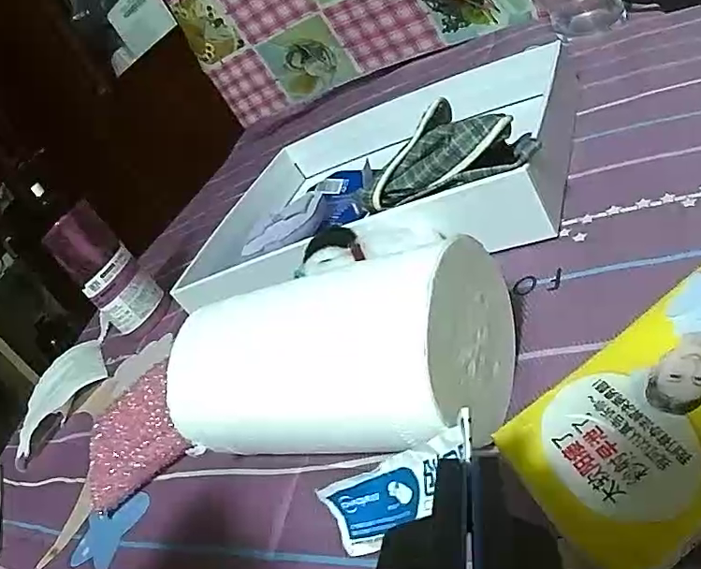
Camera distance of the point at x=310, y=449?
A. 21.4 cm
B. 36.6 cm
A. 21.4 cm
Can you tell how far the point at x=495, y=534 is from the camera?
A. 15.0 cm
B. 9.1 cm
B. 9.1 cm
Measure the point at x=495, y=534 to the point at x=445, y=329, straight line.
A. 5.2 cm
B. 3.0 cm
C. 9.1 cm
C. 9.1 cm
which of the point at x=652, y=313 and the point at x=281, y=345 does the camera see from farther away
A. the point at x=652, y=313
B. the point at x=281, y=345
B. the point at x=281, y=345
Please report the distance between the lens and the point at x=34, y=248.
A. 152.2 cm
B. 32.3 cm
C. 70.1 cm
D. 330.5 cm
A. 152.2 cm
